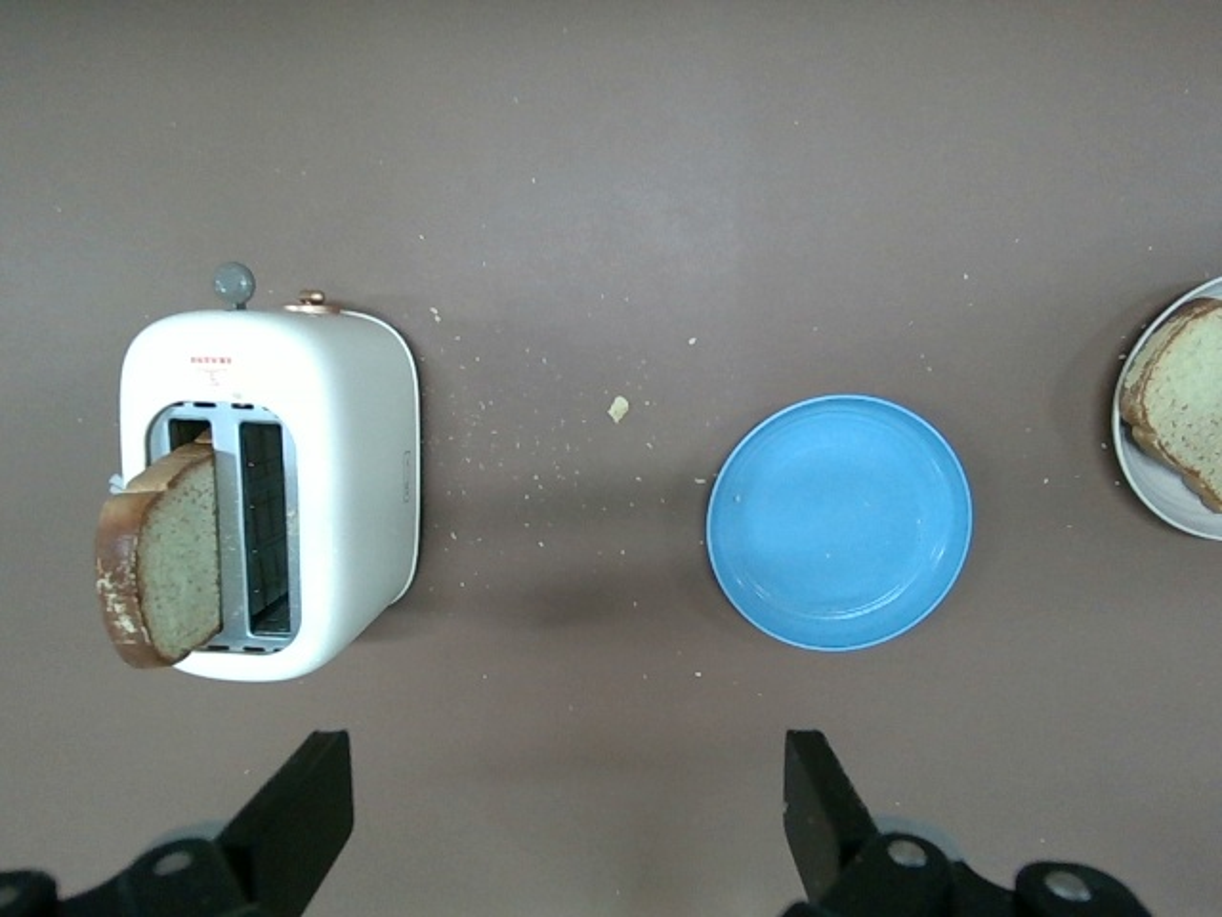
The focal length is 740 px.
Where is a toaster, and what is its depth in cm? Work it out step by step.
Position in the image: (302, 390)
Edges: (270, 310), (270, 679)
Apparent size = 679 − 310 = 369 px
Physical size ≈ 21.9 cm
Depth = focal length × physical size / apparent size = 740 × 21.9 / 369 = 43.9 cm
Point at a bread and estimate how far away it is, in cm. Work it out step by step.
Position in the image: (159, 554)
Edges: (152, 465), (163, 665)
Apparent size = √((163 − 152)² + (665 − 465)²) = 200 px
Physical size ≈ 10.6 cm
Depth = focal length × physical size / apparent size = 740 × 10.6 / 200 = 39.2 cm
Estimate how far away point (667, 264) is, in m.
0.550
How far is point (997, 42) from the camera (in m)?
0.514
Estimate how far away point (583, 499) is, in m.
0.584
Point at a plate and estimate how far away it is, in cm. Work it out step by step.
Position in the image: (842, 497)
Edges: (707, 523), (970, 523)
Apparent size = 970 − 707 = 263 px
Physical size ≈ 19.8 cm
Depth = focal length × physical size / apparent size = 740 × 19.8 / 263 = 55.7 cm
